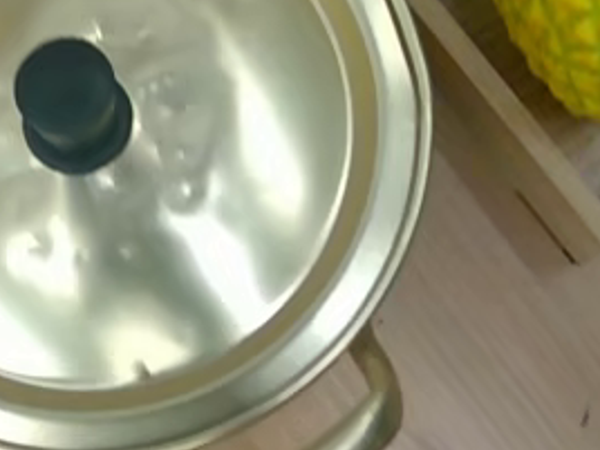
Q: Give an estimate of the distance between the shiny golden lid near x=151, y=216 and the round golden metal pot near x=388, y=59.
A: 7.0 centimetres.
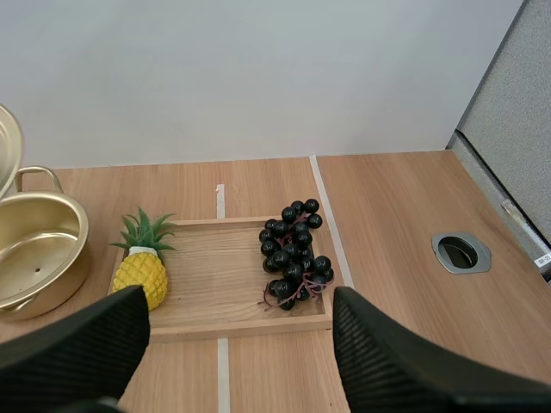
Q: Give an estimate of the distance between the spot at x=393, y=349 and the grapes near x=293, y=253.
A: 33.0 centimetres.
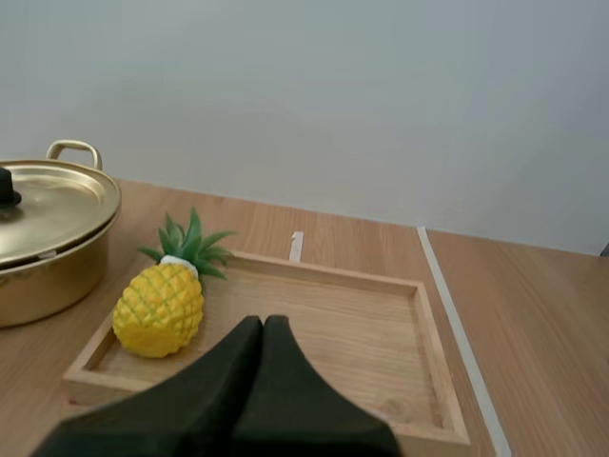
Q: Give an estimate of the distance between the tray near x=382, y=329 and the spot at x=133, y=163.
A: 37.9 centimetres.
